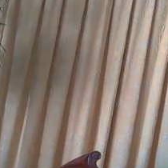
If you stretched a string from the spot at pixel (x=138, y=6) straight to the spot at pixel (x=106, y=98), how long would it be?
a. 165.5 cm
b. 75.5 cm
b
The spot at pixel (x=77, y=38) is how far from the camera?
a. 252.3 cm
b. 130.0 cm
a
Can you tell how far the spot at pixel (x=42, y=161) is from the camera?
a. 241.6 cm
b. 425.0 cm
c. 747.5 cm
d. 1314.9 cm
a
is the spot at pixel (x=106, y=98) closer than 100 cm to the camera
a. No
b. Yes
a
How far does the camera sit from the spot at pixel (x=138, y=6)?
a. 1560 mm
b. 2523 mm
b
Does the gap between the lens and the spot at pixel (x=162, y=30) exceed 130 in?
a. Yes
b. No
b
